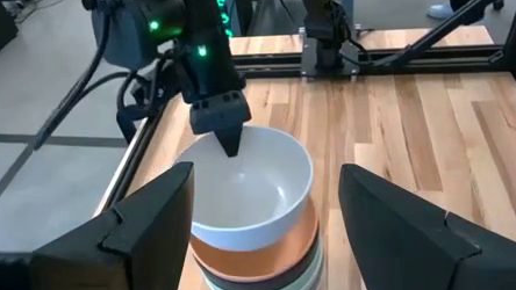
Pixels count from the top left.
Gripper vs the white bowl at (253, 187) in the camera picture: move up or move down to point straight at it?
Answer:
Down
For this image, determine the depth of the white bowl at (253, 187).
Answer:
Approx. 398 millimeters
